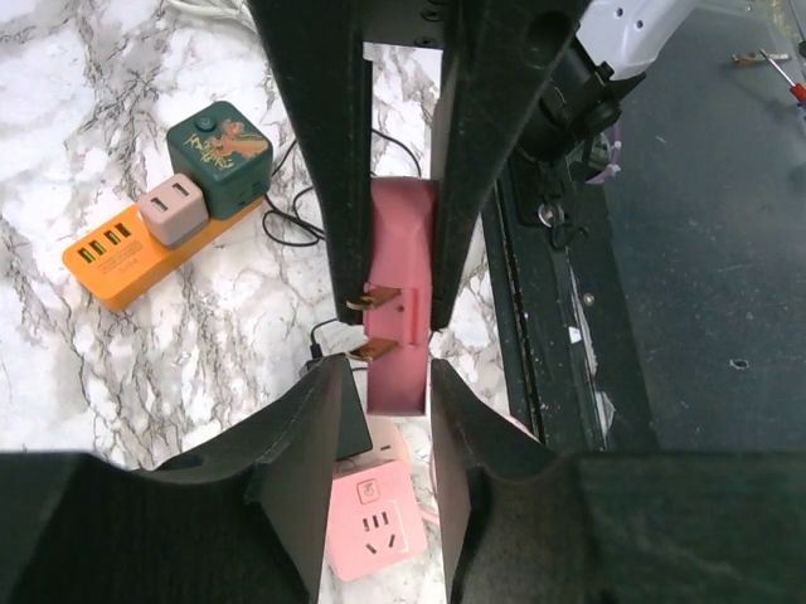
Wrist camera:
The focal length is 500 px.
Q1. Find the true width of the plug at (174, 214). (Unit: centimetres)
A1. 5 cm.

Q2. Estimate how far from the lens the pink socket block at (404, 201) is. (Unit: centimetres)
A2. 11 cm.

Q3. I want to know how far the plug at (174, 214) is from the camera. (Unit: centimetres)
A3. 34 cm.

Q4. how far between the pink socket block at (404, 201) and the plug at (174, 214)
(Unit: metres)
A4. 0.28 m.

